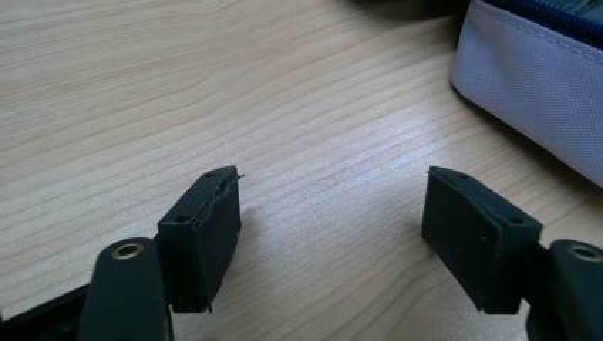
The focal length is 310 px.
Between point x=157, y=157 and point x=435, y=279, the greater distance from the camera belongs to point x=157, y=157.
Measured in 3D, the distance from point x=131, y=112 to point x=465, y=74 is 14.4 cm.
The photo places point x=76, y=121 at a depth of 13.1 cm.
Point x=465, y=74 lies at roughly 13.1 cm from the camera.
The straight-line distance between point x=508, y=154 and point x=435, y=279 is 6.2 cm.
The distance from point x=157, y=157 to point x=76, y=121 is 4.3 cm.
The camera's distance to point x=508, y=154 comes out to 12.1 cm.
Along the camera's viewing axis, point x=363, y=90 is 13.9 cm out.
